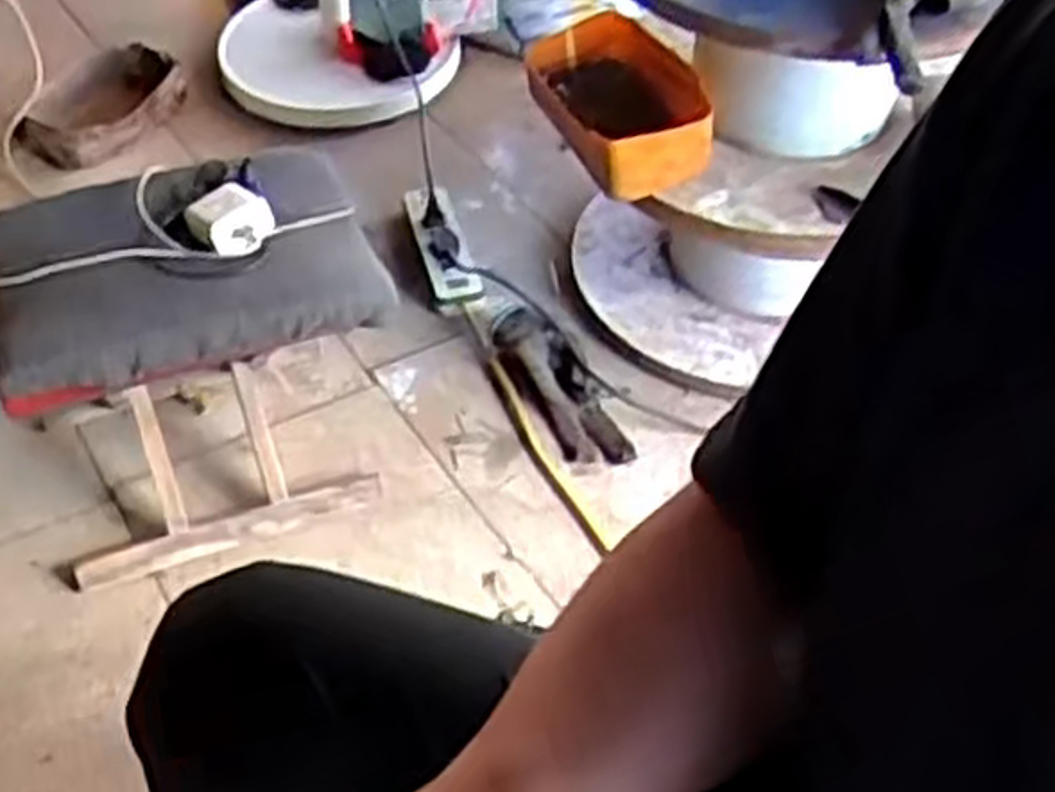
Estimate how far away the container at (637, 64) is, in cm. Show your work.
Edges: (570, 26), (686, 183)
True size ≈ 18.6 cm
Apparent size = √((686 - 570)² + (183 - 26)²) = 195 px
Focal length ≈ 1250 px
Depth = focal length · true size / apparent size = 1250 · 18.6 / 195 = 119.2 cm
